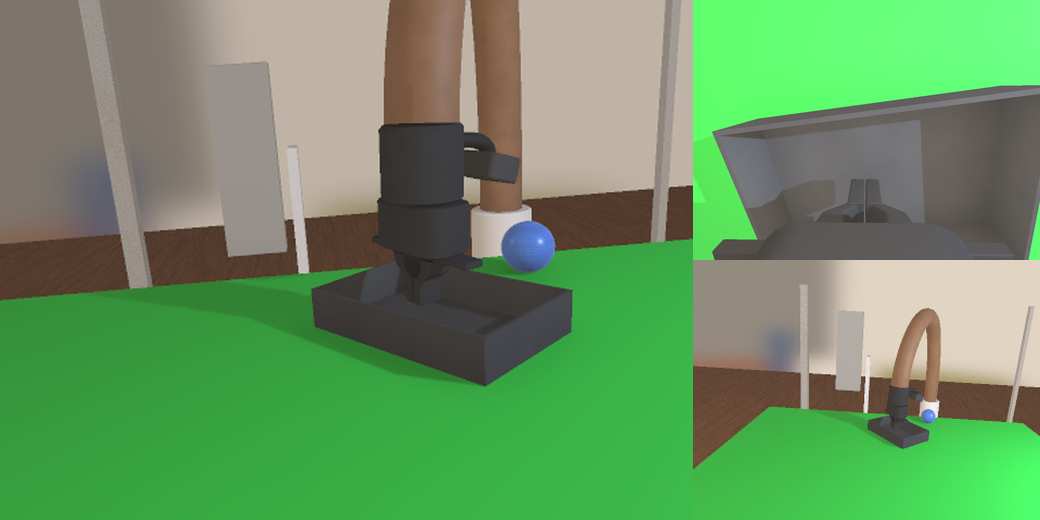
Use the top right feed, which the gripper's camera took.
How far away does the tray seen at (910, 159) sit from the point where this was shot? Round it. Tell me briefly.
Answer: The tray seen at (910, 159) sits 5 inches from the camera.
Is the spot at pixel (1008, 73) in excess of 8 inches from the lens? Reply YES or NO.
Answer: NO
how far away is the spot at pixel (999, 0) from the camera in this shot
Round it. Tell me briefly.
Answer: The spot at pixel (999, 0) sits 4 inches from the camera.
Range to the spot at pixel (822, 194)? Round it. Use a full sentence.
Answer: In camera coordinates, the spot at pixel (822, 194) has a depth of 5 inches.
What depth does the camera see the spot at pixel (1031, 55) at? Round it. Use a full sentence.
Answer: The spot at pixel (1031, 55) has a depth from the camera of 4 inches.
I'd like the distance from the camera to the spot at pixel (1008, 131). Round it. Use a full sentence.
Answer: The spot at pixel (1008, 131) is at a depth of 4 inches.
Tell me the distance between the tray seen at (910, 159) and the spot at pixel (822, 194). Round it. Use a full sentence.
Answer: Measured point to point, the tray seen at (910, 159) and the spot at pixel (822, 194) are 3 inches apart.
